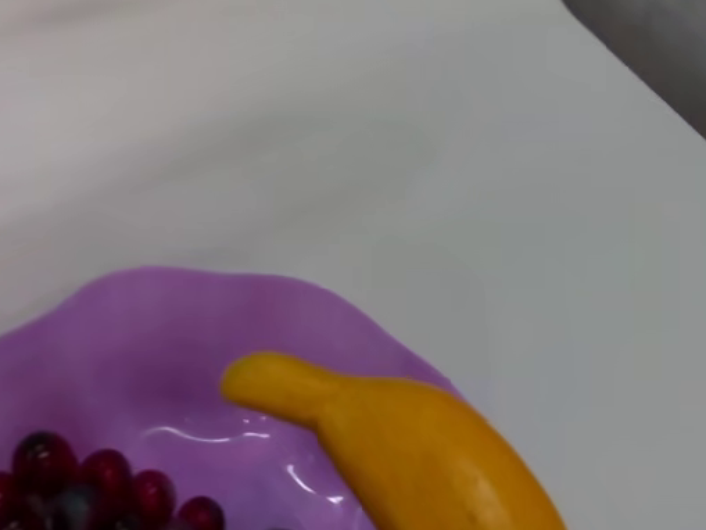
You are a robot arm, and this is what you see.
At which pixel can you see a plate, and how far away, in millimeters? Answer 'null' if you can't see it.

x=138, y=336, 314 mm

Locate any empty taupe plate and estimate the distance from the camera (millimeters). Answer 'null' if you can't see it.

null

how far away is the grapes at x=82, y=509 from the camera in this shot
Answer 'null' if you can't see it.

approx. 268 mm

